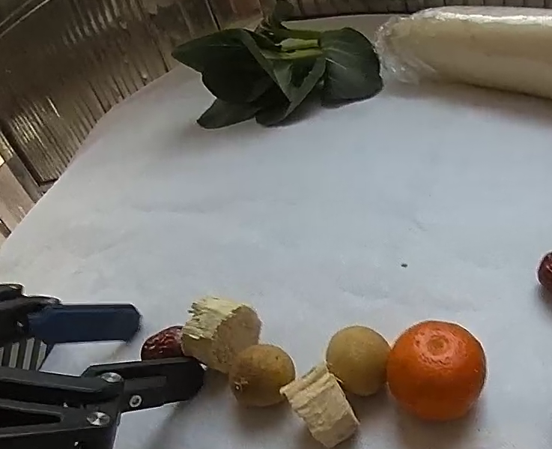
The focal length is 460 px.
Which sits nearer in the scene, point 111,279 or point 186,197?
point 111,279

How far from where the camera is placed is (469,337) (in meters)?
0.136

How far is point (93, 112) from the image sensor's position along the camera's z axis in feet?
2.819

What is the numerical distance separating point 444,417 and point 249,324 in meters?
0.085

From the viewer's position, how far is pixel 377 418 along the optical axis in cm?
14.9

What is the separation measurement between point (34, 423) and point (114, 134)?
16.78 inches

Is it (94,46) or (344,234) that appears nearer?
(344,234)

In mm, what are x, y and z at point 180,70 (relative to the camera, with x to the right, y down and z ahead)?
(-126, -206, 577)

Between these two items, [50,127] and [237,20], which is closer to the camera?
[237,20]

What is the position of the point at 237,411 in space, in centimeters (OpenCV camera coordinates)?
(-1.6, 7.2, 17.2)

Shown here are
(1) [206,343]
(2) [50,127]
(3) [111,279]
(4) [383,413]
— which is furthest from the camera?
(2) [50,127]

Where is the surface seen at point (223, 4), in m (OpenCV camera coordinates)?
(-0.080, -0.306, 0.580)

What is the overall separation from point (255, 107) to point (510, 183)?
0.225 metres

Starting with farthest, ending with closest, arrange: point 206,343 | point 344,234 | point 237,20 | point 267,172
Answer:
1. point 237,20
2. point 267,172
3. point 344,234
4. point 206,343

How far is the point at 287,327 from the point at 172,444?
0.069 m

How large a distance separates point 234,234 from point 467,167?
13.5cm

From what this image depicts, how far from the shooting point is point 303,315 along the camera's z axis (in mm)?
198

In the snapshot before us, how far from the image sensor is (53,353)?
0.809 feet

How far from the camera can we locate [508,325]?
16.0cm

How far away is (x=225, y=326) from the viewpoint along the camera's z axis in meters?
0.174

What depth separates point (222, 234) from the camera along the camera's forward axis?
0.870ft

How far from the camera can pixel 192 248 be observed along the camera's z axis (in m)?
0.266

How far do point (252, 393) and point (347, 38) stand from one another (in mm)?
301
